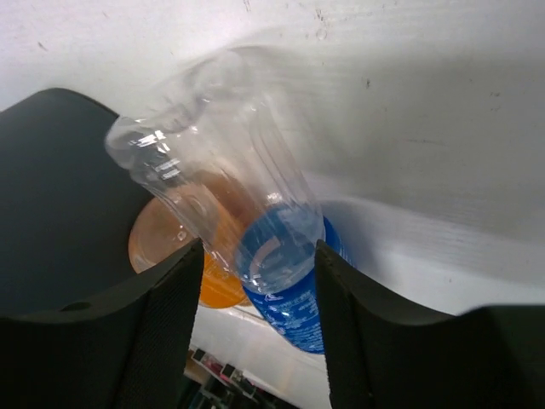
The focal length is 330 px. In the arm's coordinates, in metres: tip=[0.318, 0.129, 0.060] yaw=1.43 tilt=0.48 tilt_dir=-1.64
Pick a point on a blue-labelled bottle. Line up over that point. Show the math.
Blue-labelled bottle: at (281, 256)
Where the gripper would land: (263, 239)
Error right in the picture ≈ 0.010 m
Error up in the picture ≈ -0.006 m
Picture right, in the arm's axes = (cos(yaw), sin(yaw)) = (cos(1.43), sin(1.43)) = (0.140, 0.990)
Picture up, in the arm's axes = (-sin(yaw), cos(yaw)) = (-0.990, 0.140)
Move = error right · picture right + error up · picture up = 0.010 · (0.140, 0.990) + (-0.006) · (-0.990, 0.140) = (0.007, 0.009) m
Target = tip + move = (0.318, 0.129) + (0.007, 0.009) = (0.325, 0.138) m
Length of the move = √(0.007² + 0.009²) = 0.011 m
Lined up already (within 0.02 m)? 0.011 < 0.02, so yes
